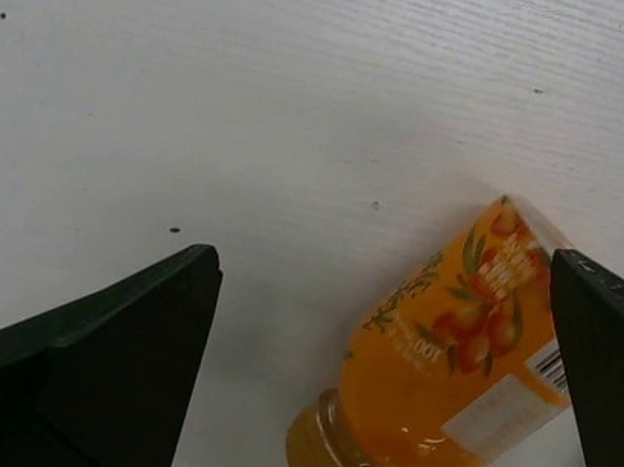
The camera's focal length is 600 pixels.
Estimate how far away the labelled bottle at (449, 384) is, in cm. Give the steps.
Actual span ≈ 5.5 cm
Edge pixels: (379, 304), (506, 450)
Apparent span = √((506 - 379)² + (450 - 304)²) = 194 px
Depth = focal length · actual span / apparent span = 600 · 5.5 / 194 = 17.0 cm
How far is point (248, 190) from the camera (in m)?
0.225
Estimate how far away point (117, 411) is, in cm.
10.0
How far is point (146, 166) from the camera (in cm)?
22.3
